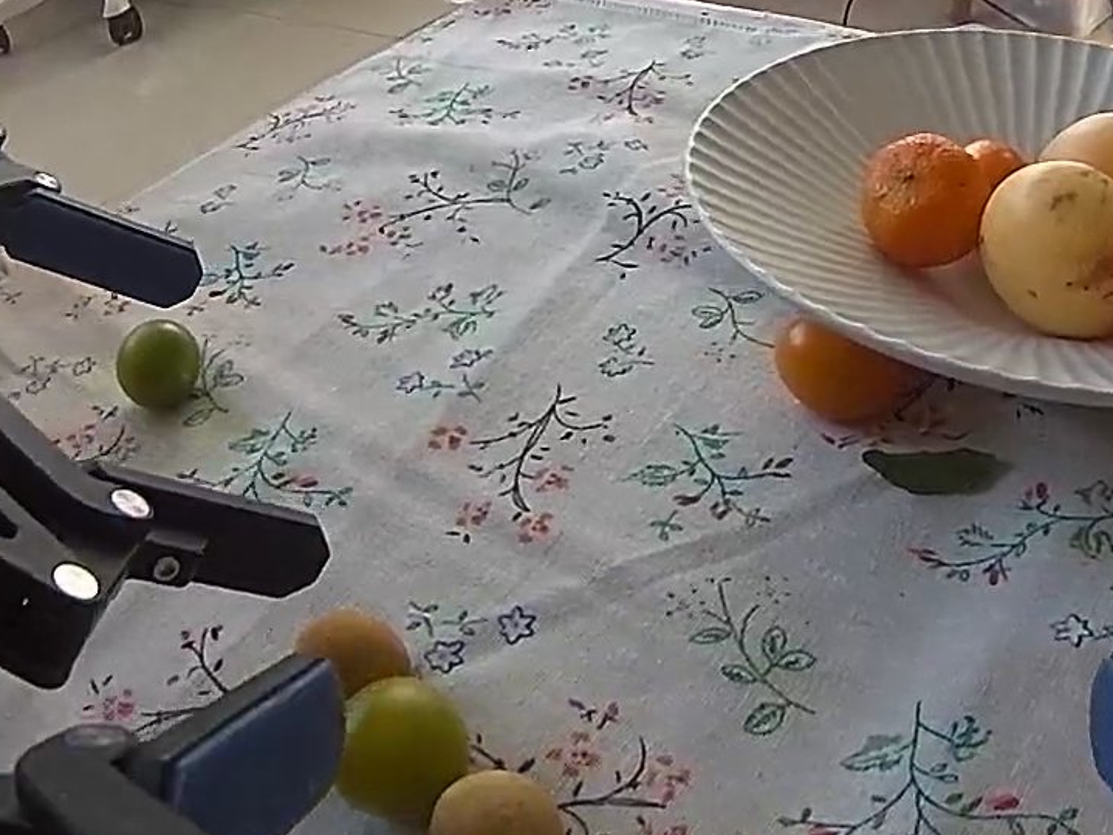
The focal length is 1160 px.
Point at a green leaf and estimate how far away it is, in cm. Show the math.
Pixel: (937, 473)
Endpoints: (876, 472), (1005, 472)
Span in the image = 1005 - 876 = 129 px
Real span ≈ 3.4 cm
Distance from the camera = focal length · real span / span in the image = 1160 · 3.4 / 129 = 30.6 cm
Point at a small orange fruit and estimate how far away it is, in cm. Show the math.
Pixel: (928, 194)
Endpoints: (925, 134), (925, 267)
Span in the image = 267 - 134 = 133 px
Real span ≈ 3.8 cm
Distance from the camera = focal length · real span / span in the image = 1160 · 3.8 / 133 = 33.1 cm
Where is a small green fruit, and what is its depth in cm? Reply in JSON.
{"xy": [163, 355], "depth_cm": 32.4}
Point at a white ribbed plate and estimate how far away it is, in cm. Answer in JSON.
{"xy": [782, 144], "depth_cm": 35.3}
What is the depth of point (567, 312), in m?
0.356
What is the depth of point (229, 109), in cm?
132.0
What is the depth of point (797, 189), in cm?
34.1
